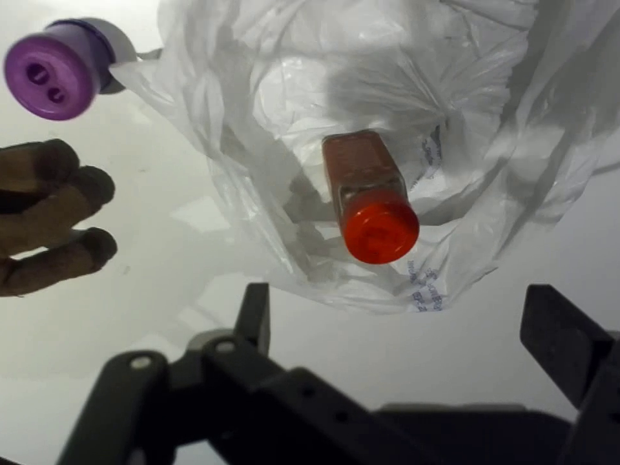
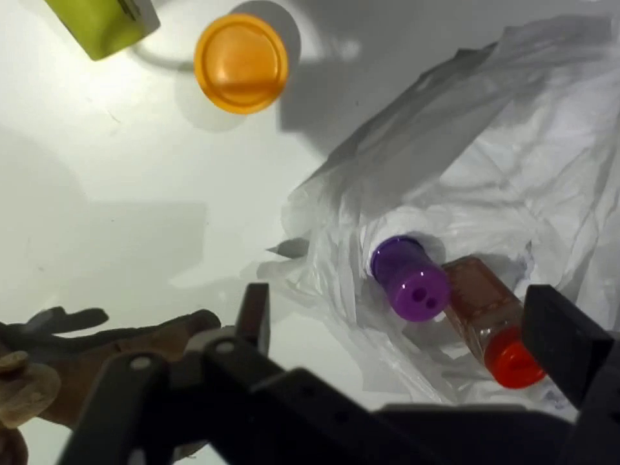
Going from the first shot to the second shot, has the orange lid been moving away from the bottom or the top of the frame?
the bottom

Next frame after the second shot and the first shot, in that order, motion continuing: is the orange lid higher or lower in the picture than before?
lower

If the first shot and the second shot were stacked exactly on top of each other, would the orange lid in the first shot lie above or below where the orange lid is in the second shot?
below

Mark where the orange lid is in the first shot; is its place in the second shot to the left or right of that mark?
left

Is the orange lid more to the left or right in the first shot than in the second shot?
right

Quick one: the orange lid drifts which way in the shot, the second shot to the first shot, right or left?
right

